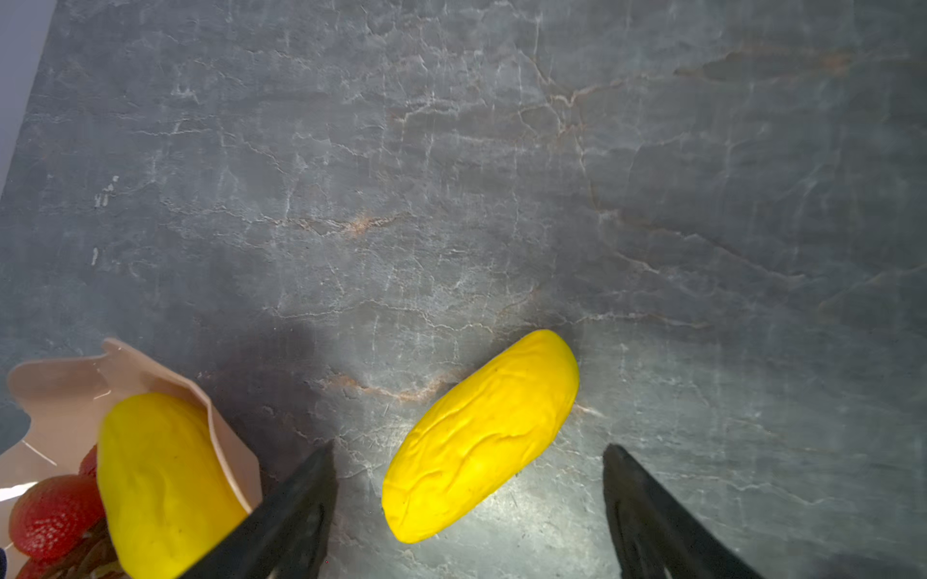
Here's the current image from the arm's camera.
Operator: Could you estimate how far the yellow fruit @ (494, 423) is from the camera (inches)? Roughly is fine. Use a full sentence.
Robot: Relative to the camera, the yellow fruit @ (494, 423) sits at a depth of 6 inches.
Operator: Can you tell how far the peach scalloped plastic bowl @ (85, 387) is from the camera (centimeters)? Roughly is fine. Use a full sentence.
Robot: From the viewpoint of this photo, the peach scalloped plastic bowl @ (85, 387) is 22 centimeters away.
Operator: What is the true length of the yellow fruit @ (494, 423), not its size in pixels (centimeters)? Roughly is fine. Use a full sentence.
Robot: In real life, the yellow fruit @ (494, 423) is about 12 centimeters long.
